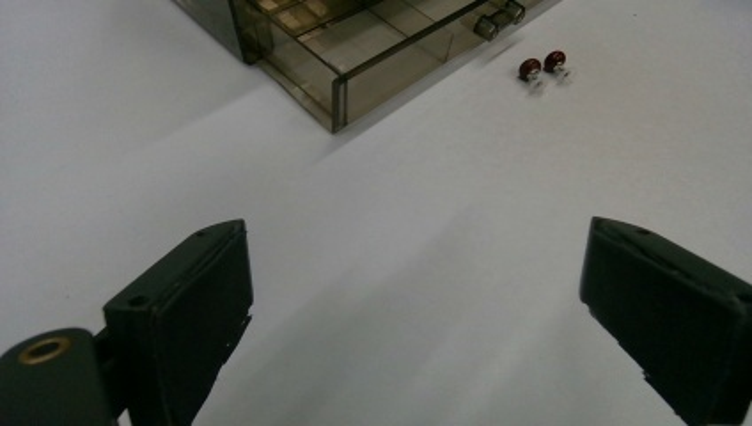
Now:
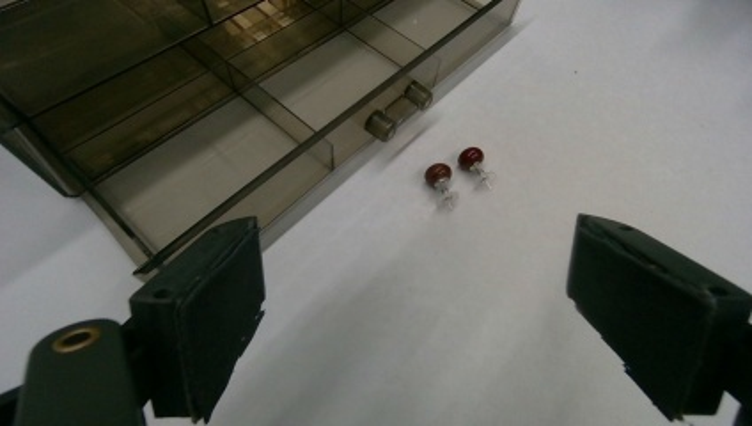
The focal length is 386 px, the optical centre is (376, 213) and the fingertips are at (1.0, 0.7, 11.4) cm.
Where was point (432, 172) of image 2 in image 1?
[526, 65]
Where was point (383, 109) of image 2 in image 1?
[489, 15]
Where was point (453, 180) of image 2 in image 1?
[541, 74]
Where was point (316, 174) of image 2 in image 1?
[431, 65]
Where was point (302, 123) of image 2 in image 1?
[426, 18]
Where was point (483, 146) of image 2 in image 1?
[565, 51]
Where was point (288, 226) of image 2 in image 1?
[407, 100]
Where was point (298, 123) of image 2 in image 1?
[423, 18]
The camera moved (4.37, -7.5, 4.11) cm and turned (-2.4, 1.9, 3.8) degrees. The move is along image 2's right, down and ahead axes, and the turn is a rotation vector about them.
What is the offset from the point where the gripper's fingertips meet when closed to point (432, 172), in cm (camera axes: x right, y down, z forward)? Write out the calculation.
Same point in image 1: (526, 65)
Lens distortion: small
Corrected for the turn = (526, 65) rotated by (2.4, -1.9, -3.8) degrees = (503, 39)
Parallax in y = 39 - 172 = -133 px
Pixels from centre = 39 - 213 = -174 px
Depth = (focal length × move down - pixels from centre × move ahead) / parallax = (386 × (-7.5) - (-174) × 4.11) / (-133) = (-2895 - (-715.14)) / (-133) = -2179.86 / (-133) = 16.4 cm
Right of the camera = (x - centre x) × depth / focal length = (432 - 376) × 16.4 / 386 = 2.4 cm
Down from the camera = (y - centre y) × depth / focal length = (172 - 213) × 16.4 / 386 = -1.7 cm
Offset = (right, down, depth) - fingertips = (2.4, -1.7, 16.4) - (1.0, 0.7, 11.4) = (1.4, -2.4, 5.0) cm
Would the fingertips close on that exact spot? no
